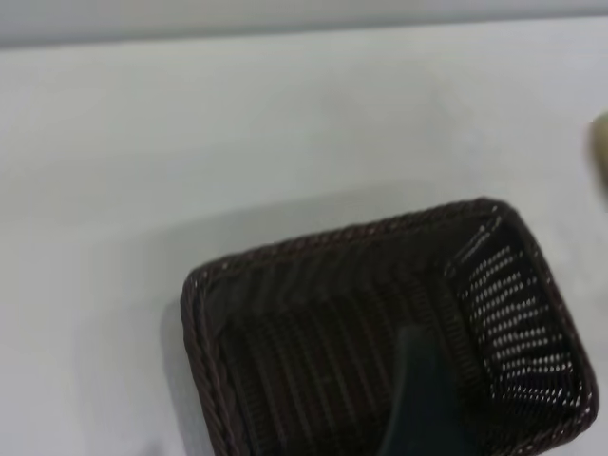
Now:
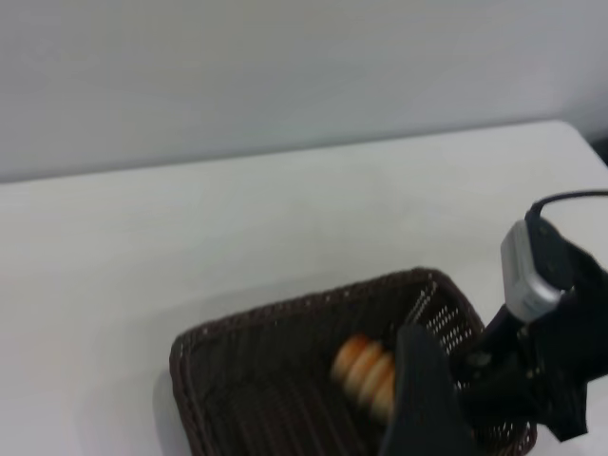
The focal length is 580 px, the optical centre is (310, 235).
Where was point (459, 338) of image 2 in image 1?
[519, 285]
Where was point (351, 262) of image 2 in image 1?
[393, 180]
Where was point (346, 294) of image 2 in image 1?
[393, 226]
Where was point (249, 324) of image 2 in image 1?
[277, 261]
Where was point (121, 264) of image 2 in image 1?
[123, 169]
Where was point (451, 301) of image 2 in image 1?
[516, 241]
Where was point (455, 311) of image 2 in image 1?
[519, 253]
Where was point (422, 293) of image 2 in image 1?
[481, 228]
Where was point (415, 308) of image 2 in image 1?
[469, 244]
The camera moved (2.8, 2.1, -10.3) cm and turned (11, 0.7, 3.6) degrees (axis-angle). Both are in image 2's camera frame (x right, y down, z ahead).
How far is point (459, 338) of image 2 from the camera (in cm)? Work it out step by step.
Match in image 1: (519, 285)
Lens distortion: small
Without the rotation = (519, 285) rotated by (-11, -0.7, -3.6) degrees = (524, 386)
Parallax in x = 524 − 459 = 65 px
Pixels from centre = 524 − 310 = 214 px
Depth = (focal length × move right − pixels from centre × move ahead) ÷ parallax = (580 × 2.8 − 214 × (-10.3)) ÷ 65 = (1624 − (-2204.2)) ÷ 65 = 3828.2 ÷ 65 = 58.9 cm
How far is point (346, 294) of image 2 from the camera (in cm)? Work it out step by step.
Match in image 1: (393, 226)
Lens distortion: small
Without the rotation = (393, 226) rotated by (-11, -0.7, -3.6) degrees = (390, 333)
Parallax in x = 390 − 346 = 44 px
Pixels from centre = 390 − 310 = 80 px
Depth = (focal length × move right − pixels from centre × move ahead) ÷ parallax = (580 × 2.8 − 80 × (-10.3)) ÷ 44 = (1624 − (-824)) ÷ 44 = 2448 ÷ 44 = 55.6 cm
